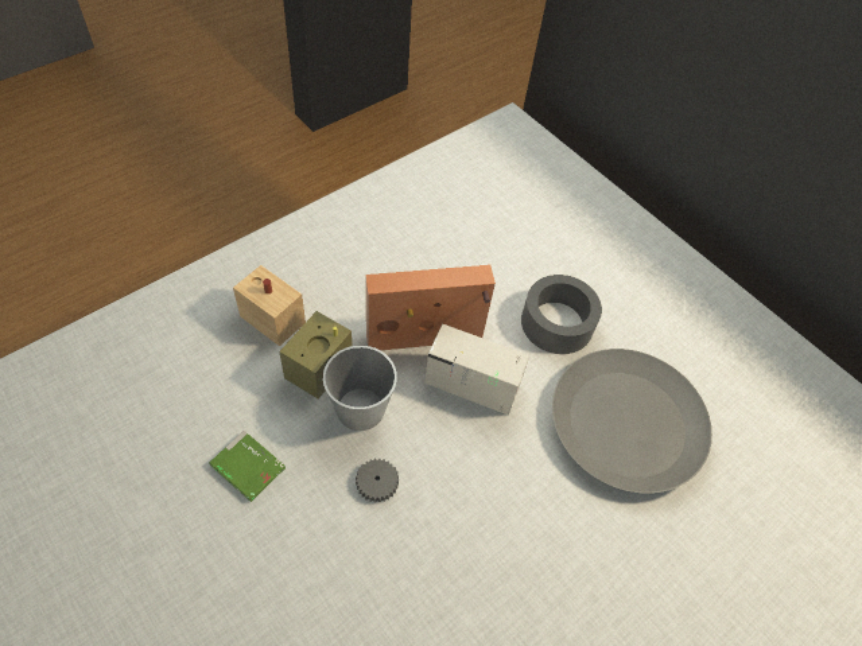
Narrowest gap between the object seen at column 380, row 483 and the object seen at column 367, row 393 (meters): 0.044 m
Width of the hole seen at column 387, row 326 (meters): 0.032 m
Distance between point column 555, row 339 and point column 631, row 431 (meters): 0.159 m
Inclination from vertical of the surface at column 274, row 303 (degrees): 90°
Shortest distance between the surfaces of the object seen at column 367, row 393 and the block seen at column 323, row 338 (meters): 0.012 m
